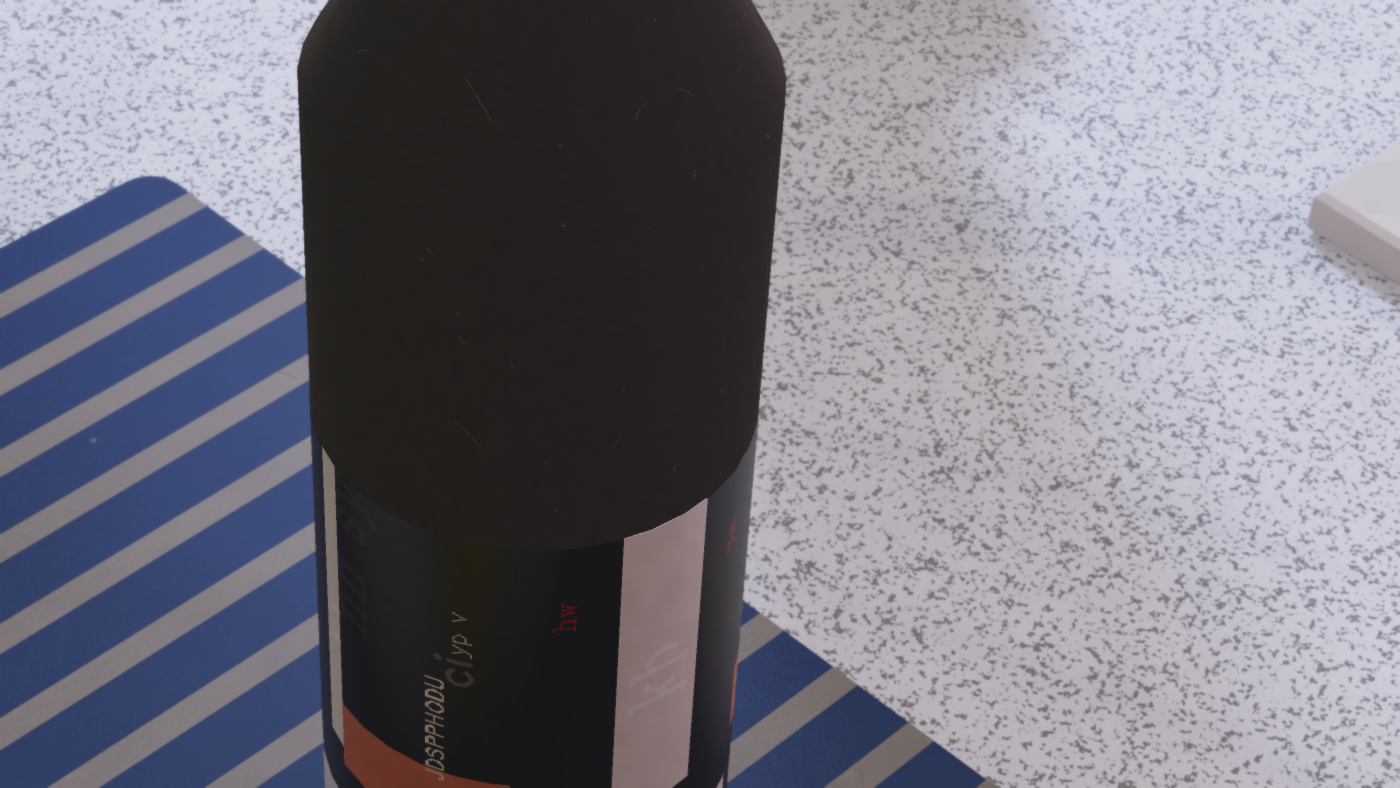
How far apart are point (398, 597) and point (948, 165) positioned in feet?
1.195

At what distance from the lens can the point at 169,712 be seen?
0.780 meters

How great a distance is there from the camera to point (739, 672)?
79.9 cm

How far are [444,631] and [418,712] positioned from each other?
0.027 metres

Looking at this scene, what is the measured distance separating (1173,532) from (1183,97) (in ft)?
0.614

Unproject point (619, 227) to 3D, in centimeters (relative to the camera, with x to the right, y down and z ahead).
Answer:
(-1.4, -2.8, 56.0)

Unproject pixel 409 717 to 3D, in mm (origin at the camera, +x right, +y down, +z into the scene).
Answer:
(-58, 64, 649)

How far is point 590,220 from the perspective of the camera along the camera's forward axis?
1.829 feet

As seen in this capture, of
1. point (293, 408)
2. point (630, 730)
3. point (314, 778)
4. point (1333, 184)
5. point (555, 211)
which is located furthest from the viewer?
point (1333, 184)

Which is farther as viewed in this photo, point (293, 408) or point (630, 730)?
point (293, 408)

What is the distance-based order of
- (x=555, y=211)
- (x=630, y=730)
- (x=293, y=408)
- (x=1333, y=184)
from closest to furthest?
(x=555, y=211) < (x=630, y=730) < (x=293, y=408) < (x=1333, y=184)

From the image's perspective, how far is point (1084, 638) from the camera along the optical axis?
81.4cm

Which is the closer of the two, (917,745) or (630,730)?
(630,730)

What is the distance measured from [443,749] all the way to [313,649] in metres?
0.153

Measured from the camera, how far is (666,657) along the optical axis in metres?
0.643

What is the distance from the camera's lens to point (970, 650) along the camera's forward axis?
80.9 centimetres

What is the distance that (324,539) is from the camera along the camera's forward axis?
0.644 meters

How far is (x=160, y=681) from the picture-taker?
2.584ft

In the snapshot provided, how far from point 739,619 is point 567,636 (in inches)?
2.28

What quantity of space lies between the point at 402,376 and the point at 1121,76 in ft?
1.470

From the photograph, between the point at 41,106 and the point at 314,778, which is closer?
the point at 314,778

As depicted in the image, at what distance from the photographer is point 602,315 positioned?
0.572 meters

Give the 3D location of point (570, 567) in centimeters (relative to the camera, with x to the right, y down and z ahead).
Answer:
(-2.4, 3.2, 61.3)
